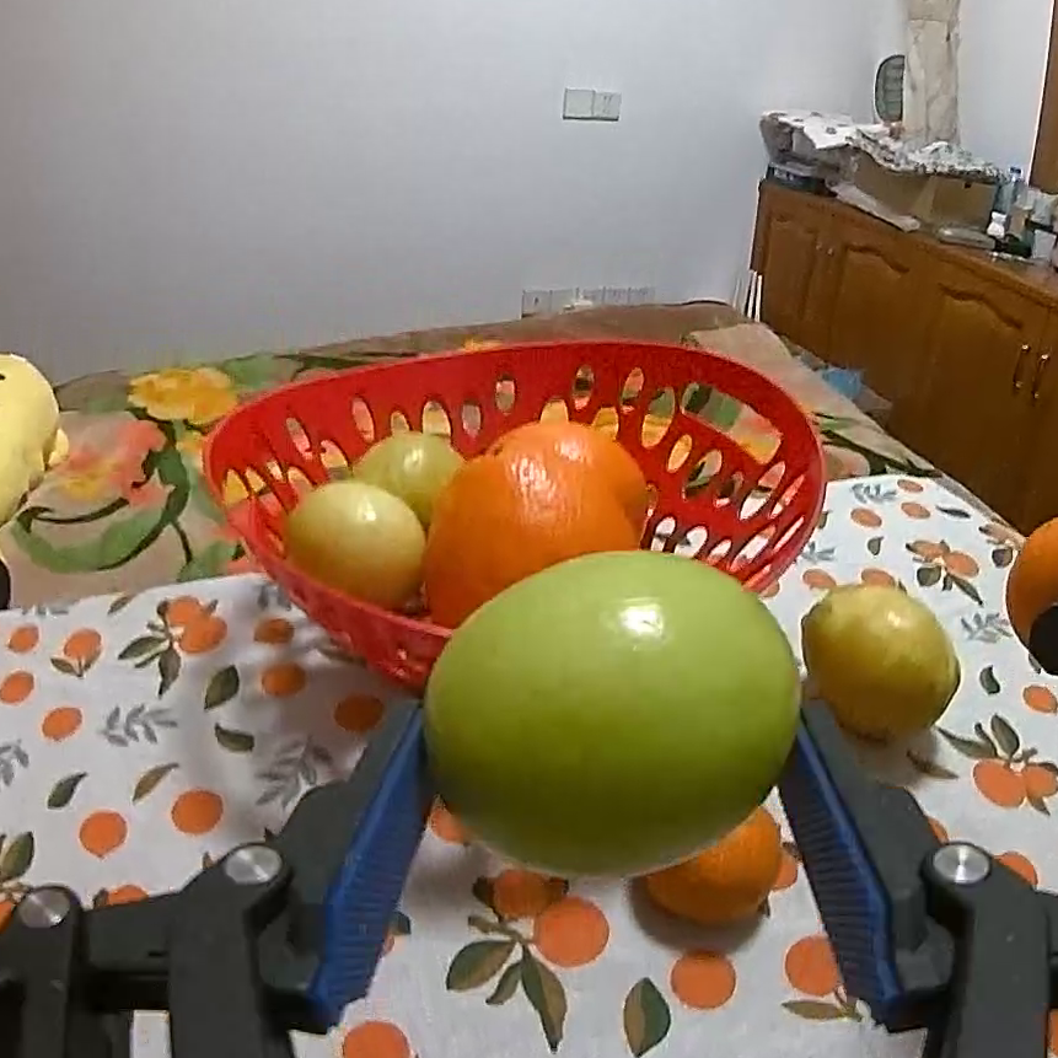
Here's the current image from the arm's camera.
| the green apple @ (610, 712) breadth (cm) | 5 |
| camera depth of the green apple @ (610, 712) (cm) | 9 |
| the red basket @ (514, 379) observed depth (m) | 0.40 |
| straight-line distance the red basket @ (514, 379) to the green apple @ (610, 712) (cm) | 33 |
